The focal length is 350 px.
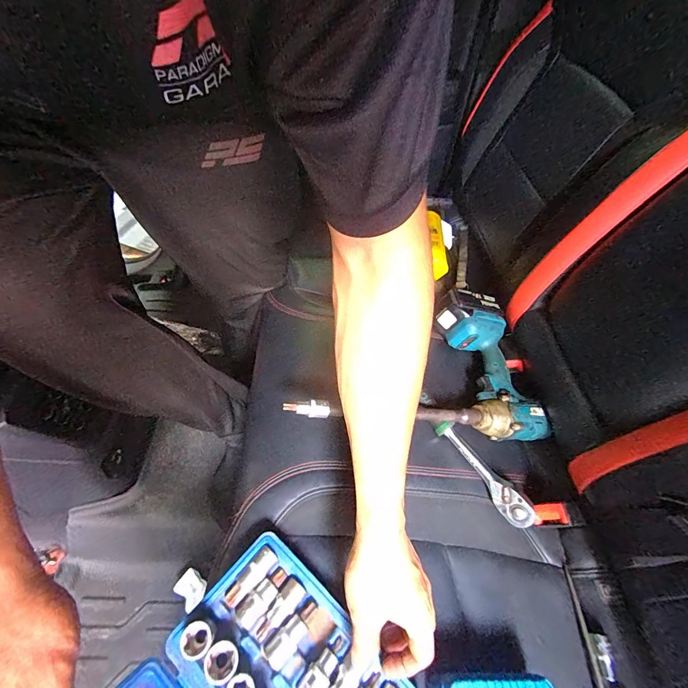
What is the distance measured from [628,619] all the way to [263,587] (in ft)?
1.35

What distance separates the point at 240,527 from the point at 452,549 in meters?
0.26

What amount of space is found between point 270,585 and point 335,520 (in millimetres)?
96

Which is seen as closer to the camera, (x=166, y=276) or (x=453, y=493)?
(x=453, y=493)

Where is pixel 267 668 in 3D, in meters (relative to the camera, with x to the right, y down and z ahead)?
(-0.069, 0.294, 0.315)

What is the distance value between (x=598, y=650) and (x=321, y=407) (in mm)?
413

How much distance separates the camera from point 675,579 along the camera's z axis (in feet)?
1.19

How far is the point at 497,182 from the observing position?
27.55 inches

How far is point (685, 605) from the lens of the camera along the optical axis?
35.5 centimetres

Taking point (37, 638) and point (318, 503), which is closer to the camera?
point (37, 638)

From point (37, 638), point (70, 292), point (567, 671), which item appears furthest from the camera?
point (567, 671)

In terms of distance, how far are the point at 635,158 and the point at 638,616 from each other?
55.5cm

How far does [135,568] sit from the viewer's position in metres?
0.60

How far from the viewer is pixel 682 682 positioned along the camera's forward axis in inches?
13.84

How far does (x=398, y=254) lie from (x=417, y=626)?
1.031 feet

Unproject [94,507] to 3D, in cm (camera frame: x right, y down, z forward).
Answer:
(-42.0, 27.4, 58.6)

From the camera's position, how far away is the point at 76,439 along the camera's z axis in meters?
0.47

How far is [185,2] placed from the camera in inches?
7.38

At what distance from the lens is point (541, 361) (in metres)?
0.55

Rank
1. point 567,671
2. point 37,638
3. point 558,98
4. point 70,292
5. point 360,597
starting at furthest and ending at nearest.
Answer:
point 558,98 → point 567,671 → point 70,292 → point 360,597 → point 37,638

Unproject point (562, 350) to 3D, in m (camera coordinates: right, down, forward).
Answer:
(0.320, 0.010, 0.510)

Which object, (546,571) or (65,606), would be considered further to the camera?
(546,571)

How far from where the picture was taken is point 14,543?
0.23 metres
